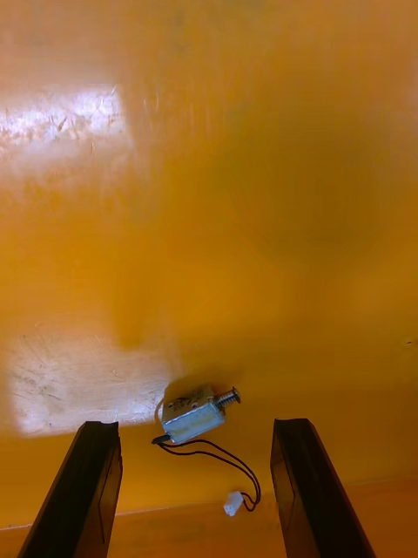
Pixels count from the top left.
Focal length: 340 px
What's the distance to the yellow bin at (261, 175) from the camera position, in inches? About 4.0 inches.
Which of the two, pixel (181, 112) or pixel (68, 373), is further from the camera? Pixel (68, 373).
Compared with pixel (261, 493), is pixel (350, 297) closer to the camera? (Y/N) Y.
